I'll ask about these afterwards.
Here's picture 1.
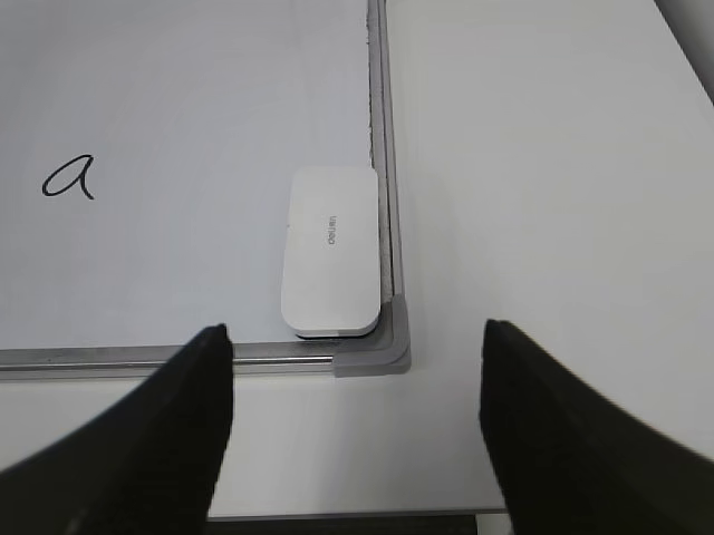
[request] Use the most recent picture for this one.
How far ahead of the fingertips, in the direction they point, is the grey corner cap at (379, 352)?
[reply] 17 cm.
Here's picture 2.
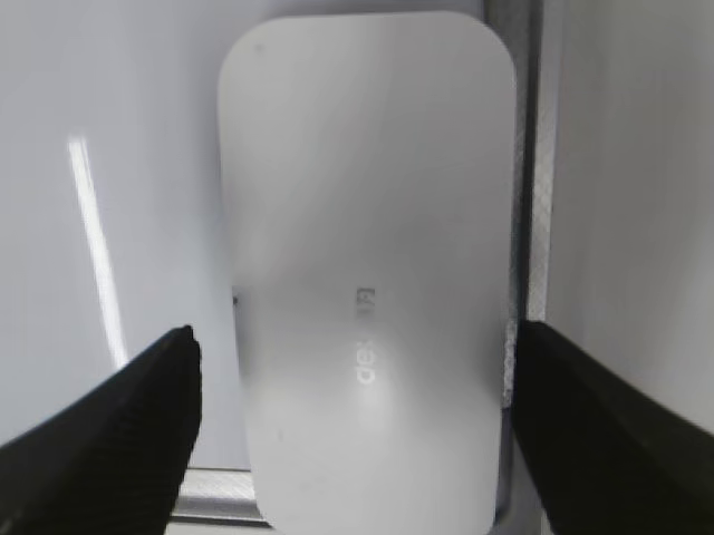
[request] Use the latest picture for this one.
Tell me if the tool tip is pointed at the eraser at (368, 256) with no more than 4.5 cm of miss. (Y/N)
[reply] Y.
